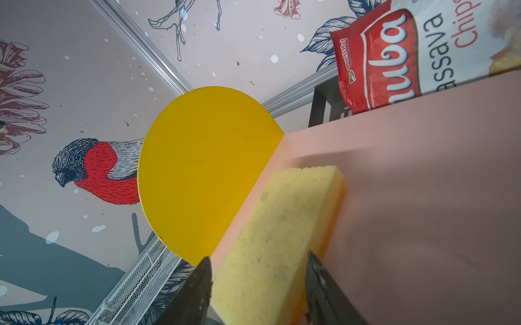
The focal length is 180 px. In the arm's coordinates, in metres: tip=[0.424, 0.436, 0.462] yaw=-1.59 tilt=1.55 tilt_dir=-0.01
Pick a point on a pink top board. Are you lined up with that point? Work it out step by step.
Pink top board: pixel (422, 260)
Where the gripper would land if lowered straight down: (281, 285)
Offset right in the image: about 0.068 m
Offset up in the image: about -0.005 m, after correcting for the viewing angle (in raw pixels, the point is above the landing spot)
Image right, in the arm's axes = (cos(yaw), sin(yaw)) = (cos(-1.59), sin(-1.59)) = (-0.019, -1.000)
Image up, in the arm's axes = (-sin(yaw), cos(yaw)) = (1.000, -0.019)
Move = offset right * image right + offset up * image up = 0.068 * (-0.019, -1.000) + (-0.005) * (1.000, -0.019) = (-0.006, -0.068) m
Target = tip + move = (0.424, 0.436) + (-0.006, -0.068) = (0.418, 0.368) m
Distance to move = sqrt((-0.006)^2 + (-0.068)^2) = 0.068 m
Lined up (within 0.02 m)? 0.068 >= 0.02, so no
